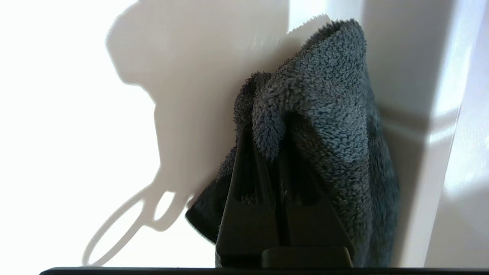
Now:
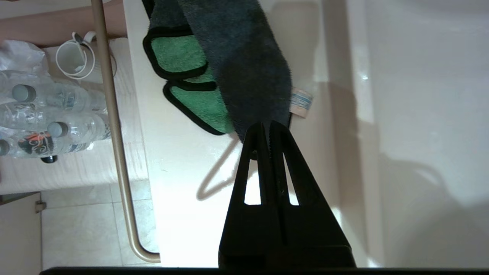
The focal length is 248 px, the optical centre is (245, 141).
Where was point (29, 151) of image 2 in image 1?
out of view
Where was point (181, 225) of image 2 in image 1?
[54, 225]
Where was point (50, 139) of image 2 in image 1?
out of view
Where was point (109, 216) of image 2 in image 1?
out of view
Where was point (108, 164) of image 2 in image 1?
out of view
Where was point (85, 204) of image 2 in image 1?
out of view
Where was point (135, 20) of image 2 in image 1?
out of view
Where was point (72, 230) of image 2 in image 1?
out of view
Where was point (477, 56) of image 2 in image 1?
out of view
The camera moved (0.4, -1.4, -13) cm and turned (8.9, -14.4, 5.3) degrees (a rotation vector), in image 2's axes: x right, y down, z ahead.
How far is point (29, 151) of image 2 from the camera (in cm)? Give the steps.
In image 1: out of view, so can't triangulate
Estimated depth ≈ 51.3 cm
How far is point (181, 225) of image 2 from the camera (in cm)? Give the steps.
In image 1: (54, 225)
Lens distortion: small
With the camera's turn undone = (54, 225) rotated by (-8.9, 14.4, -5.3) degrees = (139, 269)
Shift in y = 269 - 225 = 44 px
Pixels from centre = 269 - 141 = 128 px
Depth = (focal length * move down - pixels from centre * move ahead) / shift = (248 * (-1.4) - 128 * (-13)) / 44 = (-347.2 - (-1664)) / 44 = 1316.8 / 44 = 29.9 cm
